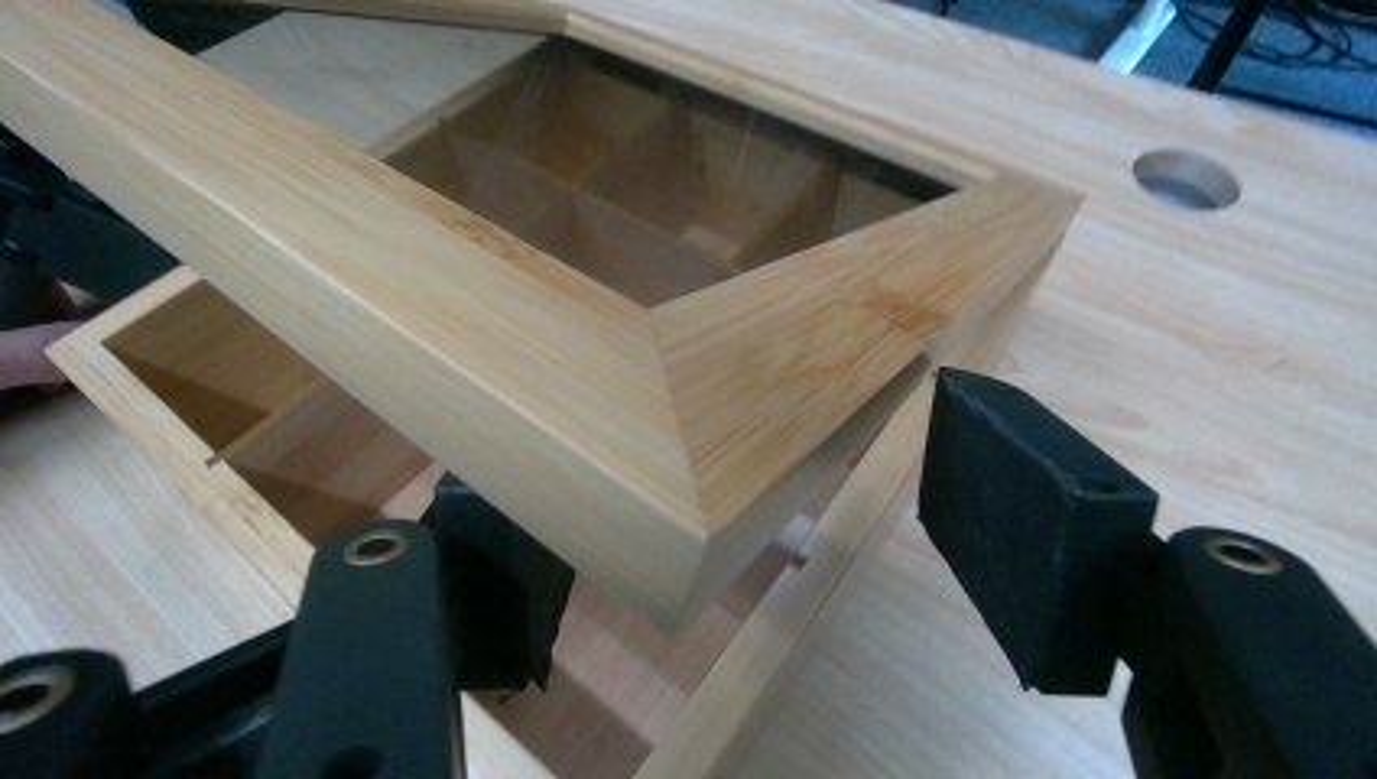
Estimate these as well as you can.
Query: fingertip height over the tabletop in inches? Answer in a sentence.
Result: The fingertips are 5.4 inches off the tabletop.
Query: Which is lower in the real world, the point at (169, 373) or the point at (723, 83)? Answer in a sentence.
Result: The one that's lower is the point at (169, 373).
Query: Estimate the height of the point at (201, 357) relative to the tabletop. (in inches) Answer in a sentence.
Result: Measured up from the tabletop, the point at (201, 357) is at 1.8 inches.
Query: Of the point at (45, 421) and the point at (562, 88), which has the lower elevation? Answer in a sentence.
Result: Of the point at (45, 421) and the point at (562, 88), the point at (45, 421) is lower.
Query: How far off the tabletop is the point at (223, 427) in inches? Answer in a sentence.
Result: Relative to the tabletop, the height of the point at (223, 427) is 0.6 inches.
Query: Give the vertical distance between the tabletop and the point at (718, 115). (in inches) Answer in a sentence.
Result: Relative to the tabletop, the height of the point at (718, 115) is 2.6 inches.
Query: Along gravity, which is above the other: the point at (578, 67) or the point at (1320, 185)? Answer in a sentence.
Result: Of the point at (578, 67) and the point at (1320, 185), the point at (578, 67) is higher.
